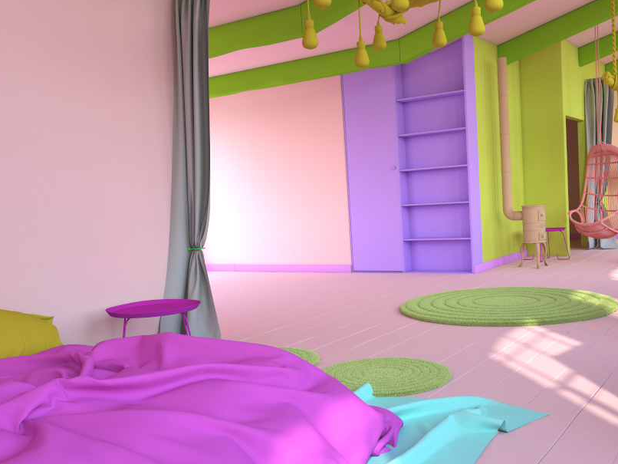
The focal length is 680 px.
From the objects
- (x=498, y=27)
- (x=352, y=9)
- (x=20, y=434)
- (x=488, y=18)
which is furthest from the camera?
(x=498, y=27)

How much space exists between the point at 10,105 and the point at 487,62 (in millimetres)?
6789

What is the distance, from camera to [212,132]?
11097 millimetres

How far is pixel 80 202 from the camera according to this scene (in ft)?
14.8

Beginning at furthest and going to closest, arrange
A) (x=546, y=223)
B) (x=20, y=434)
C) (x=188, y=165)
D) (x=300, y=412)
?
1. (x=546, y=223)
2. (x=188, y=165)
3. (x=300, y=412)
4. (x=20, y=434)

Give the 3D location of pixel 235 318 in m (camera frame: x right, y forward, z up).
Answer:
(-0.69, 6.40, -0.82)

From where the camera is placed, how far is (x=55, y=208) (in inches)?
171

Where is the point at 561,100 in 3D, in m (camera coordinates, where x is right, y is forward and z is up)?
(3.74, 10.04, 1.95)

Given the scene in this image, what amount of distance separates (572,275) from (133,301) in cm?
536

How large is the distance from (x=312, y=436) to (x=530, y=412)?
4.21 feet

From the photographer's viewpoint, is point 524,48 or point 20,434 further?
point 524,48

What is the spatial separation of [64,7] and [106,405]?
301 cm

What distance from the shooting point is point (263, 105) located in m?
10.5

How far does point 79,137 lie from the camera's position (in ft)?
14.8

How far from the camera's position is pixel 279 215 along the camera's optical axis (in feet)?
34.3

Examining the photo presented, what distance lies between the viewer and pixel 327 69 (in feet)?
28.9

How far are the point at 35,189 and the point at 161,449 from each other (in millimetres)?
2632

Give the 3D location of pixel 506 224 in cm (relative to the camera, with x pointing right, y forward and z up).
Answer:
(285, 976, 11)

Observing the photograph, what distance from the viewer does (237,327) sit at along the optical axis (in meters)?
5.96

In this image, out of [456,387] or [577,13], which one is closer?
[456,387]

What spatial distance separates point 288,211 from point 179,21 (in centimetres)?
534

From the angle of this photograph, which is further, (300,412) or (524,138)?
(524,138)

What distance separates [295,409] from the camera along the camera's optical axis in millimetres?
2583
